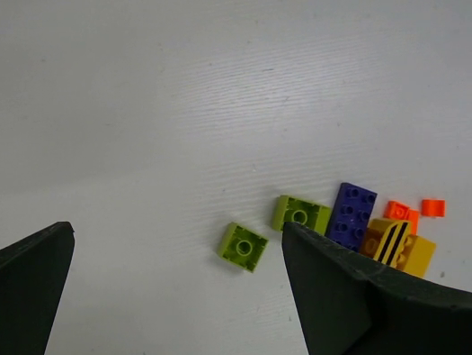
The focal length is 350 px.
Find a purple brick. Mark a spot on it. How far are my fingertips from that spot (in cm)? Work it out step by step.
Where the fingertips would meet: at (174, 229), depth ≈ 14.9 cm
Purple brick: at (354, 201), depth ≈ 31.2 cm
Forward = object depth − fingertip depth = 31.2 − 14.9 = 16.3 cm
Right of the fingertips ≈ 15.4 cm
Down from the fingertips ≈ -0.7 cm
Straight-line distance = √(forward² + right² + down²) = √(16.3² + 15.4² + (-0.7)²) = 22.4 cm
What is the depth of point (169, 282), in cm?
30.9
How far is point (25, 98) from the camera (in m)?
0.297
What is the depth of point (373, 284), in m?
0.080
